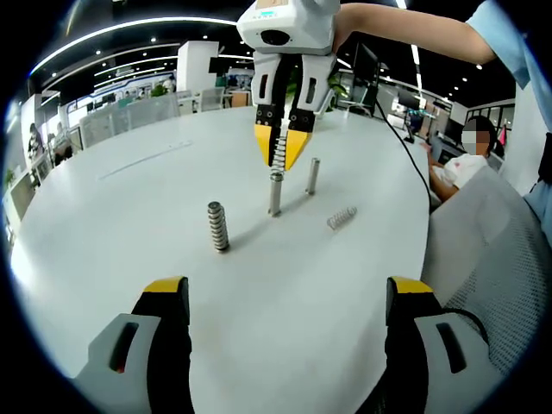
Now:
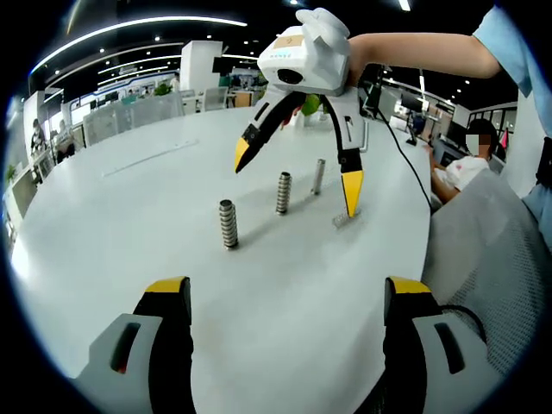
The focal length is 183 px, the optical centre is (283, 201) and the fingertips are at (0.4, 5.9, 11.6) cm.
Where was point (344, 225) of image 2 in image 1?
[340, 226]
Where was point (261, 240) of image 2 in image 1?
[254, 242]
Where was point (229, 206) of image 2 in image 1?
[218, 208]
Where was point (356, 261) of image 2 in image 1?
[353, 263]
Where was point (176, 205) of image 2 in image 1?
[168, 207]
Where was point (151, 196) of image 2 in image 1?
[145, 198]
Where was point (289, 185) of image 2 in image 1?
[281, 185]
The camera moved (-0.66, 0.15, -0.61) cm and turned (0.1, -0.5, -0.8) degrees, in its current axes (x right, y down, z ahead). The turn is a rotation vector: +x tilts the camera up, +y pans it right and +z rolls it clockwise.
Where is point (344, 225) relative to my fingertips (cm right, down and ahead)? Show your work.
Match in image 1: (340, 226)
Lens distortion: small
Corrected for the turn = (340, 226) rotated by (-0.1, 0.5, 0.8) degrees = (341, 227)
Parallax in x = 341 - 344 = -3 px, too small to triangulate
Estimated depth ≈ 23.4 cm
Right of the camera ≈ 8.2 cm
Down from the camera ≈ 3.2 cm
Offset = (right, down, depth) - fingertips = (8.2, 3.2, 23.4) - (0.4, 5.9, 11.6) = (7.8, -2.7, 11.8) cm
Between the fingers? no
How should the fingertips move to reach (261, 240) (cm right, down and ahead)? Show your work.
Match in image 1: (254, 242)
Lens distortion: small
Corrected for the turn = (254, 242) rotated by (-0.1, 0.5, 0.8) degrees = (255, 242)
Parallax in x = 255 - 261 = -6 px, too small to triangulate
Estimated depth ≈ 20.2 cm
Right of the camera = (x - centre x) · depth / focal length = (261 - 283) · 20.2 / 183 = -2.4 cm
Down from the camera = (y - centre y) · depth / focal length = (240 - 201) · 20.2 / 183 = 4.3 cm
Offset = (right, down, depth) - fingertips = (-2.4, 4.3, 20.2) - (0.4, 5.9, 11.6) = (-2.8, -1.6, 8.6) cm
Between the fingers? no
